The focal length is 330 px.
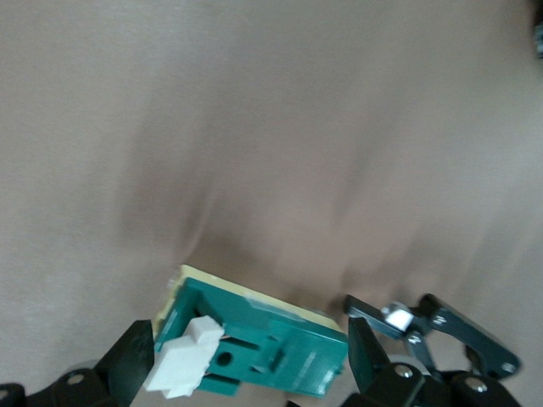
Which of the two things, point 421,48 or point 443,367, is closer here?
point 421,48

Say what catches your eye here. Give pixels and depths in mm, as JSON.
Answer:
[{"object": "load switch", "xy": [271, 339], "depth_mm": 187}]

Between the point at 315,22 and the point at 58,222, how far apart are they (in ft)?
0.578

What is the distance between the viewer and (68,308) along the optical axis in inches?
7.10

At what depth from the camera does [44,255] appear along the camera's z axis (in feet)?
0.559

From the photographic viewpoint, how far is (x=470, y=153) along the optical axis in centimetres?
24.3

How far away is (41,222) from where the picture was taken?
0.545 ft

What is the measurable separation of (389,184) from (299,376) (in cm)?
13.9

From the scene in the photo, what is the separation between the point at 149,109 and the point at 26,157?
0.062 m

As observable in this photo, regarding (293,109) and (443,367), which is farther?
(443,367)

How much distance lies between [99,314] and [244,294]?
0.083 metres

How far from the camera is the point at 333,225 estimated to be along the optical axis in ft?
0.726

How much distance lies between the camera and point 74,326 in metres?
0.184

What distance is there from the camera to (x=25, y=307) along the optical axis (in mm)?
173

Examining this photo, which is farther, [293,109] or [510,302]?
[510,302]

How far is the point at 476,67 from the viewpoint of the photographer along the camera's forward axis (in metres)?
0.226

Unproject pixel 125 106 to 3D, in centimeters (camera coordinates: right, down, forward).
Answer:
(-7.5, -5.0, 16.6)

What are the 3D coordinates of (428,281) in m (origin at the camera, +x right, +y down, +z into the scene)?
(0.124, 0.062, 0.261)
